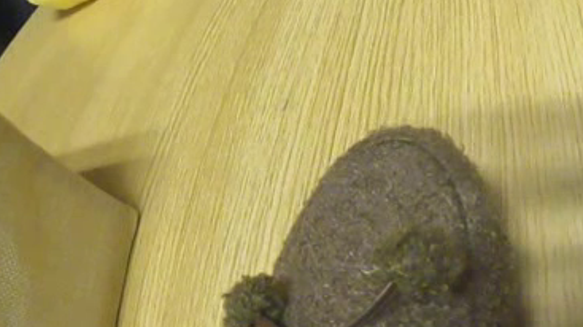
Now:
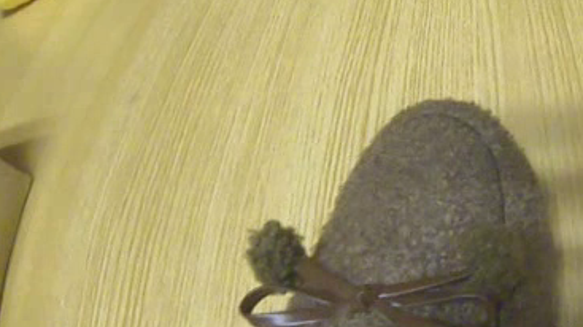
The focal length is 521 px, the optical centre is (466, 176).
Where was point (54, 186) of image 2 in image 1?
[180, 221]
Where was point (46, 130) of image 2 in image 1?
[152, 148]
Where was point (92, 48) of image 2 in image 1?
[200, 45]
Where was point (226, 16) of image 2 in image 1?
[397, 5]
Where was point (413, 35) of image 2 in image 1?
out of view
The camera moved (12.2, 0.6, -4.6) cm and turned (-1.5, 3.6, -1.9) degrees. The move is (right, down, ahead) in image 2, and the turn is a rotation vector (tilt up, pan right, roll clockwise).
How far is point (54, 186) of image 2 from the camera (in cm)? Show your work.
Same point in image 1: (180, 221)
Lens distortion: too large to triangulate
Depth ≈ 28.6 cm
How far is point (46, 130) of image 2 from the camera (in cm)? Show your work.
Same point in image 1: (152, 148)
Lens distortion: too large to triangulate
Depth ≈ 32.0 cm
